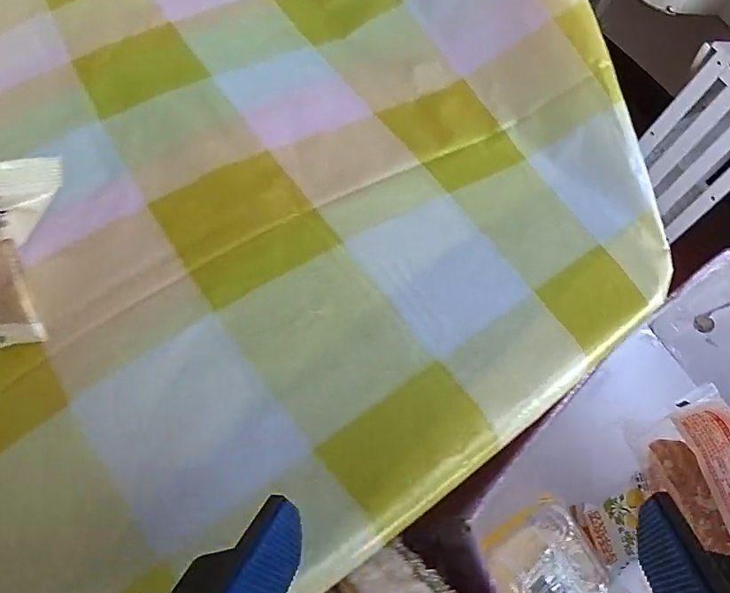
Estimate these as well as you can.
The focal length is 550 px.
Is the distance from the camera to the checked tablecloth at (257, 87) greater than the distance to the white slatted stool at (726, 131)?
no
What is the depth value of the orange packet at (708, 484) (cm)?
23.6 centimetres
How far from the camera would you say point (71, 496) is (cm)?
13.8 centimetres
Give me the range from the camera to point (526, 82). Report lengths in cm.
25.6 centimetres
